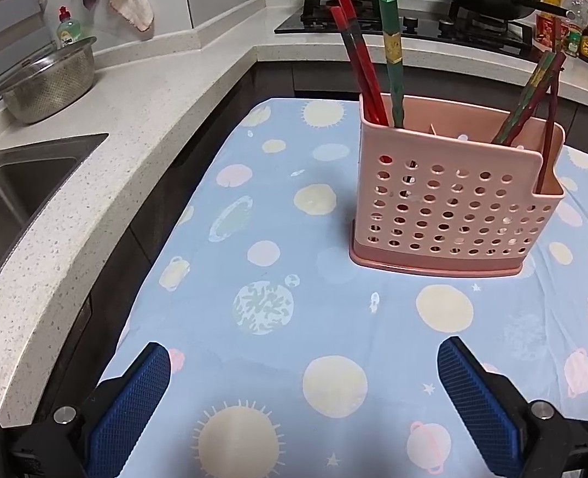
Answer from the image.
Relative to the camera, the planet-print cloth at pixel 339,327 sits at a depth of 10.6 in.
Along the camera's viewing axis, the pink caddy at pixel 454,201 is 9.3 in out.
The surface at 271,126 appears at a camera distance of 19.2 in.
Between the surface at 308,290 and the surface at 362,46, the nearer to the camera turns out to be the surface at 362,46.
